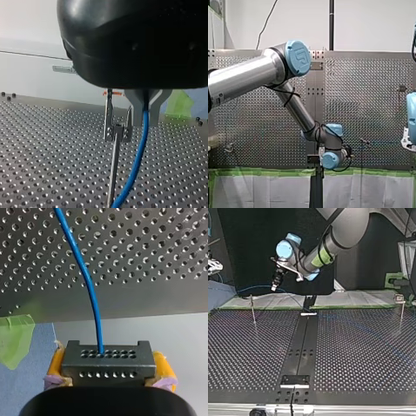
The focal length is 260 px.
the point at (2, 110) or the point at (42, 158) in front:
point at (42, 158)
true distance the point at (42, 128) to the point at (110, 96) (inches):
12.3
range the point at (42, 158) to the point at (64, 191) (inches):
3.9
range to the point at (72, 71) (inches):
46.6
